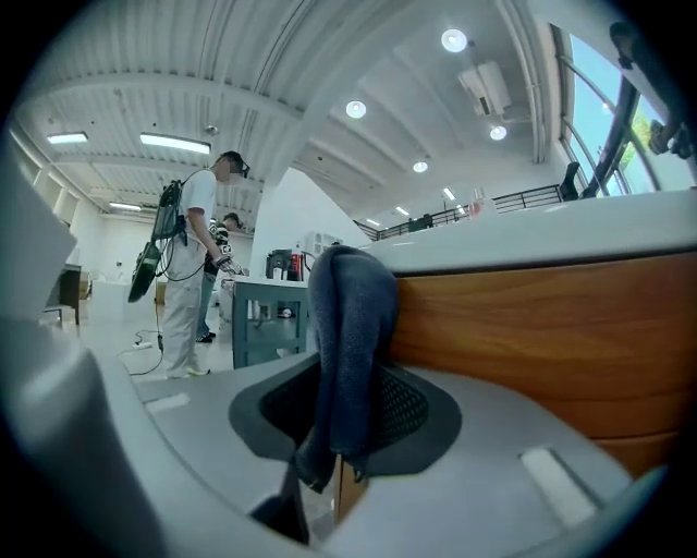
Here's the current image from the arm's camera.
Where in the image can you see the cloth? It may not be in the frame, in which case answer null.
351,310
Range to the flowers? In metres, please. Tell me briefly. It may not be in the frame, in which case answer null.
null
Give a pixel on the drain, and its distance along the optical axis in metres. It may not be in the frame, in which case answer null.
null
